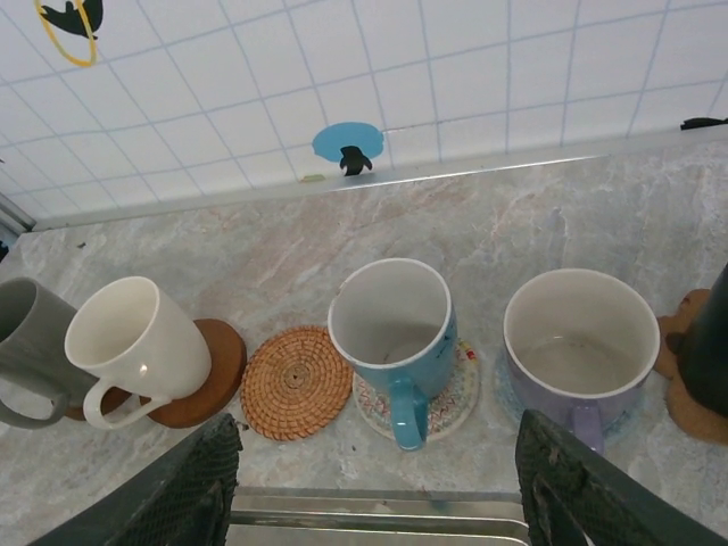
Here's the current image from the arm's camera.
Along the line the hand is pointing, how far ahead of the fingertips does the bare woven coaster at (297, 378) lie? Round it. about 24 centimetres
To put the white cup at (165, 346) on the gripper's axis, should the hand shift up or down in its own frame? down
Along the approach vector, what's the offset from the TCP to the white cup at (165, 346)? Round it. about 21 centimetres
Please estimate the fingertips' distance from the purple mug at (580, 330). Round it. about 28 centimetres
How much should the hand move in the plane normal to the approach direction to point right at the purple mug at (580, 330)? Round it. right: 15 centimetres, down: 11 centimetres
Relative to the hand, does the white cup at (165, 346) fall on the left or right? left
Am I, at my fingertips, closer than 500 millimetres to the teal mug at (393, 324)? yep
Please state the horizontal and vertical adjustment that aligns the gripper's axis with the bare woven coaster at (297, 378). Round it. left: 7 centimetres, down: 18 centimetres
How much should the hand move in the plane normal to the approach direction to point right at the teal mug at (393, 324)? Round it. right: 1 centimetre, down: 12 centimetres
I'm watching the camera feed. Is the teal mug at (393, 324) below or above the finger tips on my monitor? above
